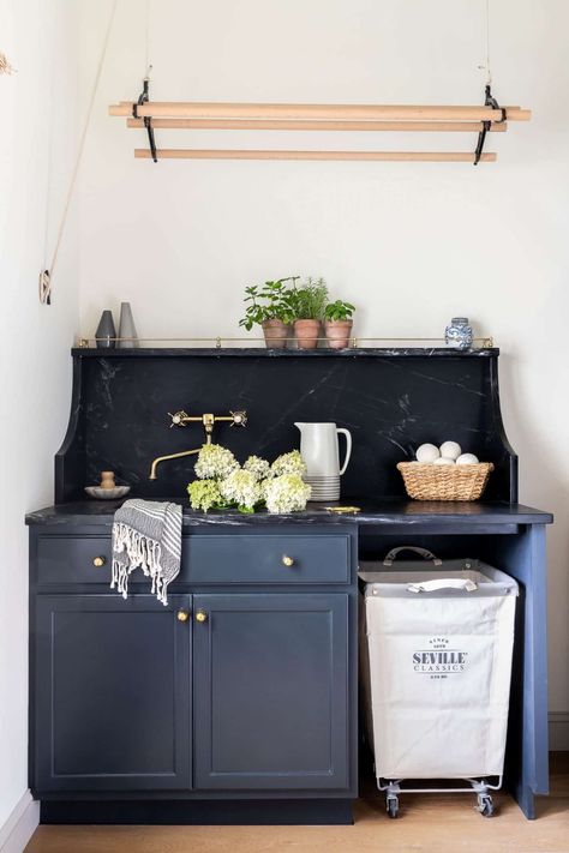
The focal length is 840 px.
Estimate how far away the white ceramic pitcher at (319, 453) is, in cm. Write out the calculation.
Opposite edges: (300, 450), (351, 450)
Actual span ≈ 17.8 cm
Span in the image = 351 − 300 = 51 px
Depth = focal length × actual span ÷ span in the image = 840 × 17.8 ÷ 51 = 293.2 cm
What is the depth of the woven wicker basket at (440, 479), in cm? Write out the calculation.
Opposite edges: (397, 468), (493, 470)
Actual span ≈ 32.6 cm
Span in the image = √((493 − 397)² + (470 − 468)²) = 96 px
Depth = focal length × actual span ÷ span in the image = 840 × 32.6 ÷ 96 = 285.2 cm
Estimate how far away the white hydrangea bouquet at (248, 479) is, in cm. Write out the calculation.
Opposite edges: (187, 488), (310, 492)
Actual span ≈ 38.0 cm
Span in the image = √((310 − 187)² + (492 − 488)²) = 123 px
Depth = focal length × actual span ÷ span in the image = 840 × 38.0 ÷ 123 = 259.5 cm
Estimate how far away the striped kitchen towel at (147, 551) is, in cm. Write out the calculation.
Opposite edges: (163, 502), (164, 605)
Actual span ≈ 30.1 cm
Span in the image = √((164 − 163)² + (605 − 502)²) = 103 px
Depth = focal length × actual span ÷ span in the image = 840 × 30.1 ÷ 103 = 245.5 cm
